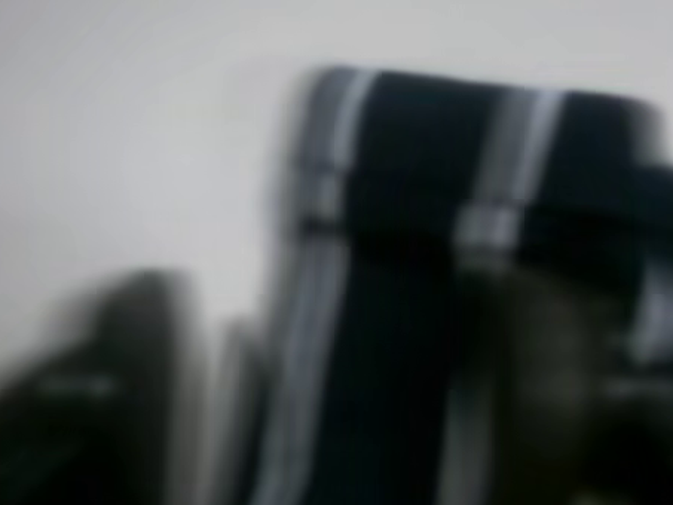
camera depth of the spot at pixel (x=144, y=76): 14 centimeters.
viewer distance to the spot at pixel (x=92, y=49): 14 centimeters.
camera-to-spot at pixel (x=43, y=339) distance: 13 centimeters.
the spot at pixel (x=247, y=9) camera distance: 14 centimeters.
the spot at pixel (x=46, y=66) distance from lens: 14 centimeters.
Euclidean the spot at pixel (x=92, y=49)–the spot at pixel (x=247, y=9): 3 centimeters.
